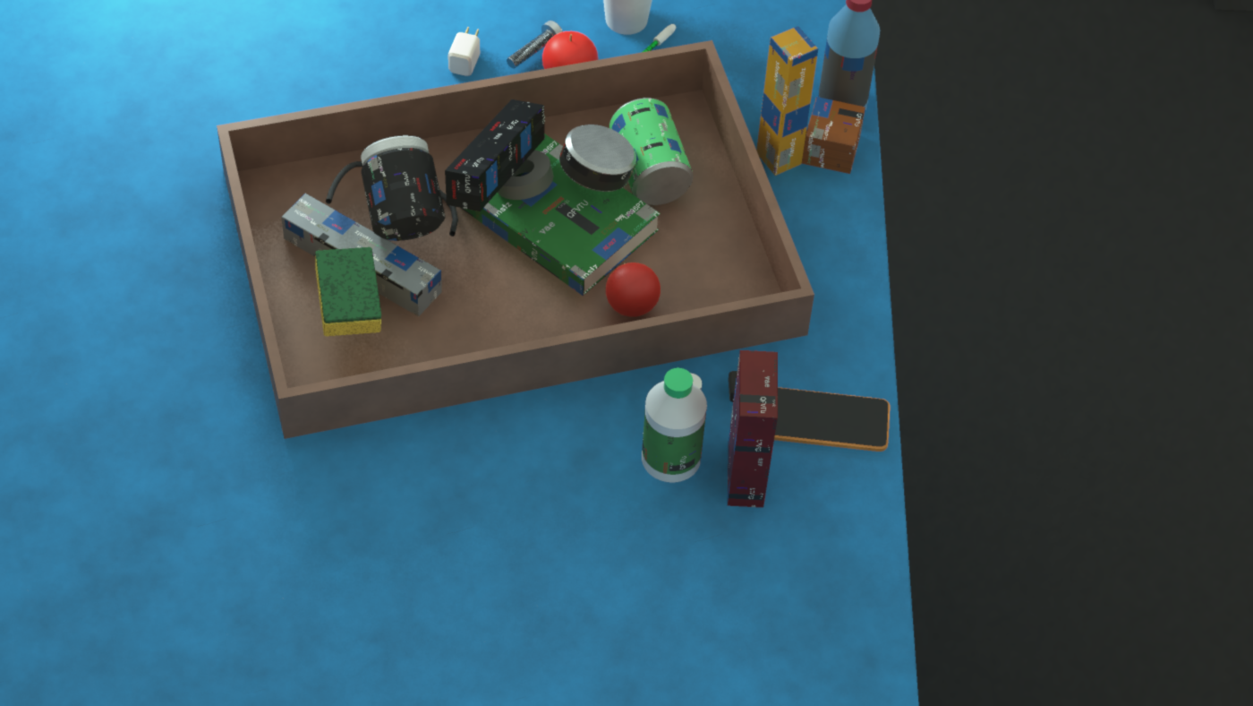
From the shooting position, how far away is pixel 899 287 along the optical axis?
3505 mm

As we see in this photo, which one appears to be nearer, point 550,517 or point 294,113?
point 550,517

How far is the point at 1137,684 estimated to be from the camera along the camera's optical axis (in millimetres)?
3120

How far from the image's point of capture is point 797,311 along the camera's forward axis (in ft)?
8.664

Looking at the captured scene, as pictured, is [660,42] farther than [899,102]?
No

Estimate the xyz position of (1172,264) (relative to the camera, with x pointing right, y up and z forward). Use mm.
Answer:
(820, 132, 3551)

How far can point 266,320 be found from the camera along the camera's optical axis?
2573mm

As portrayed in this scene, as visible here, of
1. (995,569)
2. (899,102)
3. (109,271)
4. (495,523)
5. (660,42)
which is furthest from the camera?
(899,102)

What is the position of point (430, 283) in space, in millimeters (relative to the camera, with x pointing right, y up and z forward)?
(-220, 78, 2658)

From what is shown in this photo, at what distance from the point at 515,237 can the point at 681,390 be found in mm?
371

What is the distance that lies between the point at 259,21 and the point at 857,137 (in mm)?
760

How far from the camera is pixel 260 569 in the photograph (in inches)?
97.33

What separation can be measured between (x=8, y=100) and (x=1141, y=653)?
162.3cm

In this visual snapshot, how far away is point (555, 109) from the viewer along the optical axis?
2856mm

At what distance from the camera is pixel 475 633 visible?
95.91 inches

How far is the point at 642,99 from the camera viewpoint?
2780 mm

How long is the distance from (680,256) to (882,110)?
106.6 centimetres

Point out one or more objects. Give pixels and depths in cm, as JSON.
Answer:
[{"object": "plug", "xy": [661, 37], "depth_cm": 294.0}, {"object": "phone", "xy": [832, 419], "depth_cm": 260.5}]
